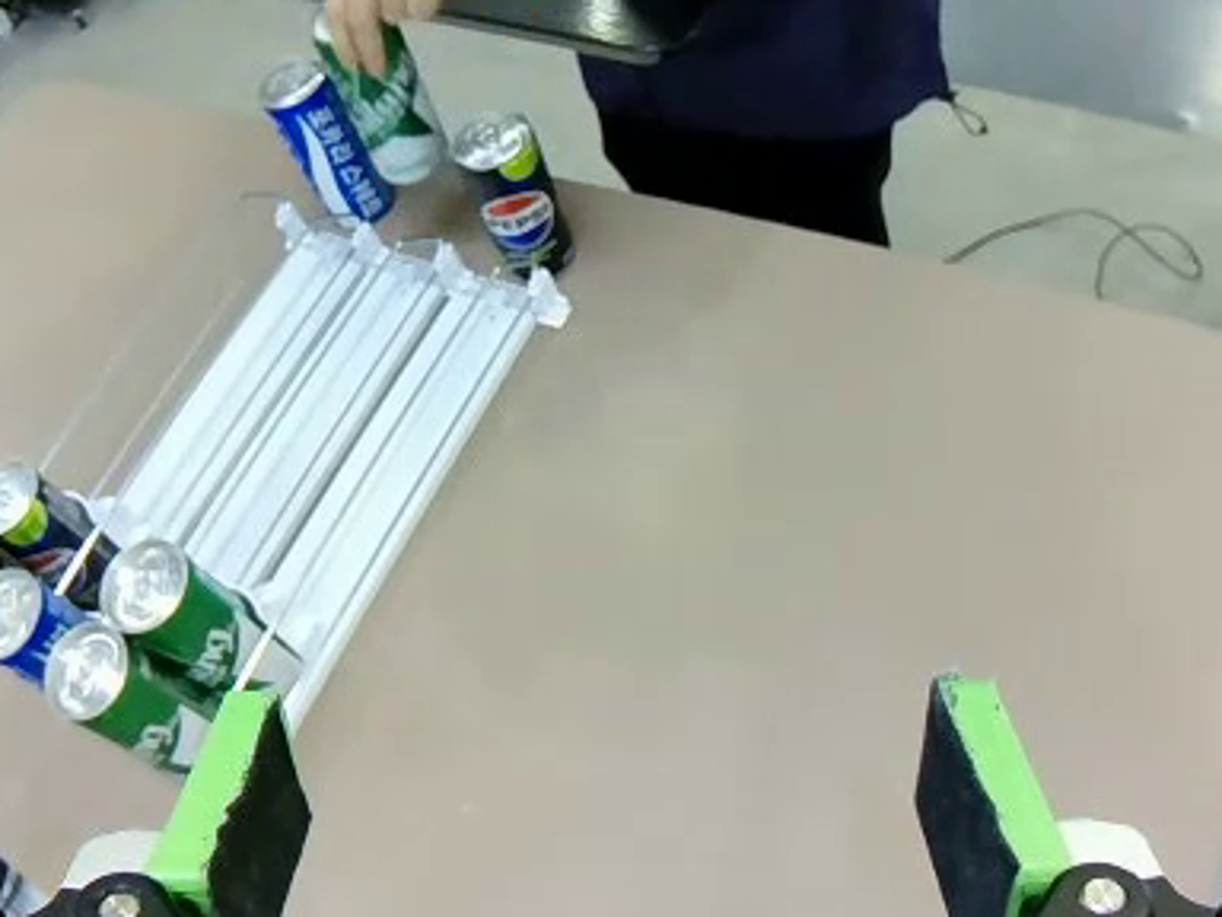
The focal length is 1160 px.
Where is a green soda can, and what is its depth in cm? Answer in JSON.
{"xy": [389, 106], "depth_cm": 71.5}
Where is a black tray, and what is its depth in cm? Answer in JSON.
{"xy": [628, 11], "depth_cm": 71.3}
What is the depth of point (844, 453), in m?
0.650
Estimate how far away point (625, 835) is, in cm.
55.4
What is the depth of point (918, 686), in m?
0.565
